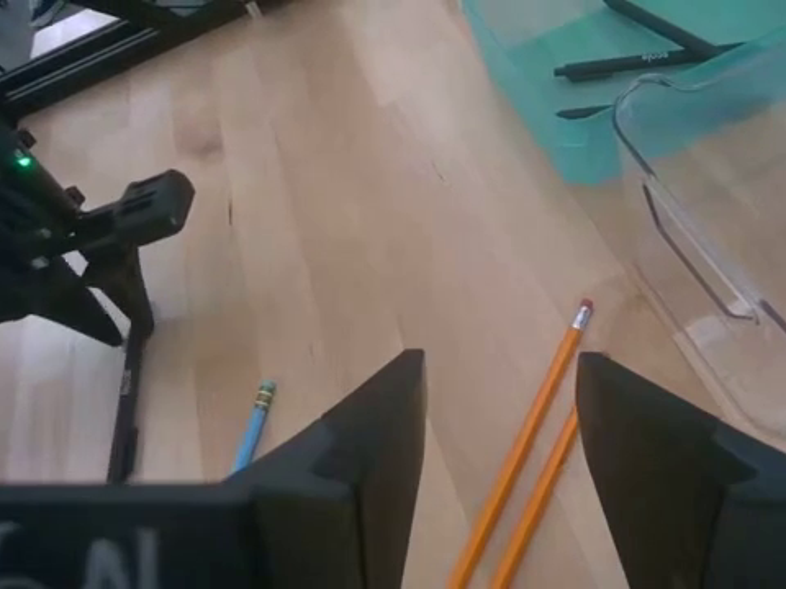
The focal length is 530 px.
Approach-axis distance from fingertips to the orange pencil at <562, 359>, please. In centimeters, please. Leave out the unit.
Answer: 16.7
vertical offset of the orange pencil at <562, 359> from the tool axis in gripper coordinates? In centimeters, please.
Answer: down 8.1
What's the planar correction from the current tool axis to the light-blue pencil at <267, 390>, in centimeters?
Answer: left 12.8 and down 11.6
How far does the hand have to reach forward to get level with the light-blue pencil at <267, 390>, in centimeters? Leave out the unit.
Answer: 19.2
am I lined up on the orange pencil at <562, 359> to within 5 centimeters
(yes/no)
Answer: no
